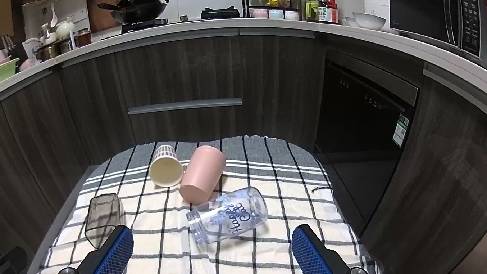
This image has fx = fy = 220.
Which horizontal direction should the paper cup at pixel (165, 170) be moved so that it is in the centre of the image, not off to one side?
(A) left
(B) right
B
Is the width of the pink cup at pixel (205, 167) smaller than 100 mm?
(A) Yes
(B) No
A
